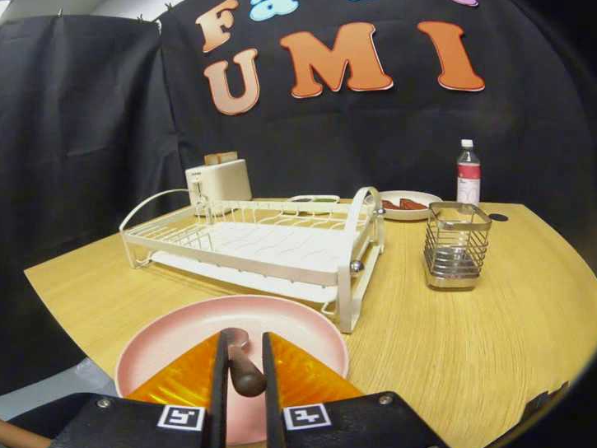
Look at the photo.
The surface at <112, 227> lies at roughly 89 centimeters from the camera.
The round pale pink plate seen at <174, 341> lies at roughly 23 centimeters from the camera.
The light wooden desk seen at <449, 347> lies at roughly 21 centimeters from the camera.
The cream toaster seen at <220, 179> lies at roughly 68 centimeters from the camera.
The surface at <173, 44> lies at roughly 88 centimeters from the camera.
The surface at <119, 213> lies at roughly 91 centimeters from the camera.
